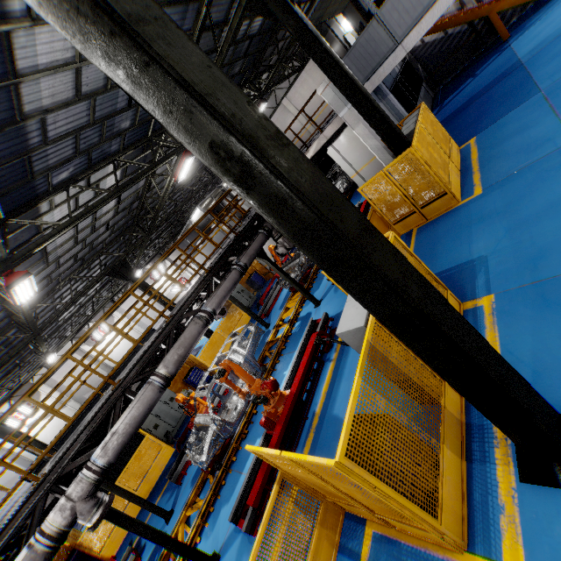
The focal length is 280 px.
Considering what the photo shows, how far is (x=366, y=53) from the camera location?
10.0m

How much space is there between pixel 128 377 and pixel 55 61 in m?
6.85

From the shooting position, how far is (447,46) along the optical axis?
57.3ft

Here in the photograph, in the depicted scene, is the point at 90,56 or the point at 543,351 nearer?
the point at 90,56

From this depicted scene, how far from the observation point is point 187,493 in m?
9.54

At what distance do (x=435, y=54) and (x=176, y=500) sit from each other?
2714 cm

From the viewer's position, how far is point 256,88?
53.0 feet

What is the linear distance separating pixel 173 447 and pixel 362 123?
16834 mm

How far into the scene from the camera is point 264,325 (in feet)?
46.4

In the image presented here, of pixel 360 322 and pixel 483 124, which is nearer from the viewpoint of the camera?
pixel 360 322

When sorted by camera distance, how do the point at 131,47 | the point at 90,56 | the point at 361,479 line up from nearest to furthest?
the point at 131,47
the point at 90,56
the point at 361,479

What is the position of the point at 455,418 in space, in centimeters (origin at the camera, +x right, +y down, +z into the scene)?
(264, 208, 423)

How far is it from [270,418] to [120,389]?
3764 millimetres

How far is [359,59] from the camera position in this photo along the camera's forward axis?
10195mm

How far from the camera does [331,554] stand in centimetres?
446

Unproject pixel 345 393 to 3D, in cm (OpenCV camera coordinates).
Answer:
(157, 271, 674)

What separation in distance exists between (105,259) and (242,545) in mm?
17084

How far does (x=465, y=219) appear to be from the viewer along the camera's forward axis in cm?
756

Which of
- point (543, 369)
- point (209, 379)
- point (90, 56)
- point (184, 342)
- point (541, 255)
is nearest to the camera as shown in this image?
point (90, 56)

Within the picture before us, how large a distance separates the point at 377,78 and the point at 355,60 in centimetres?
104

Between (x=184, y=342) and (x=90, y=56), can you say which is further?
(x=184, y=342)

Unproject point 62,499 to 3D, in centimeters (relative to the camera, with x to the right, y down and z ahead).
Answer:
(-401, 403, 516)

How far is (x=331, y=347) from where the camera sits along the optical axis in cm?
851
